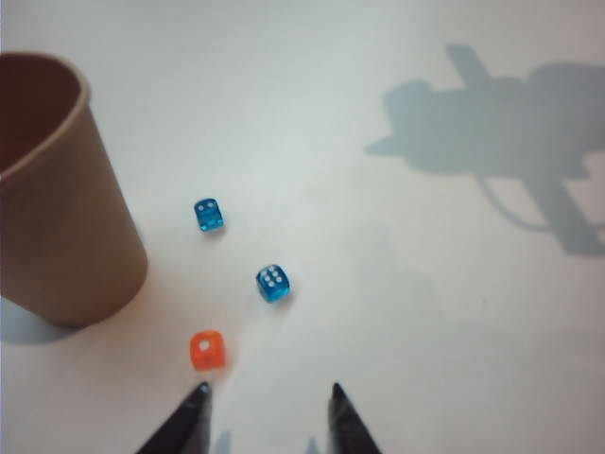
Robot, how far are your fingertips from the orange die near column 206, row 349?
A: 13cm
B: 8cm
B
Robot, how far are your fingertips from the blue die near column 271, row 279?
A: 27cm
B: 9cm
C: 45cm
D: 16cm
B
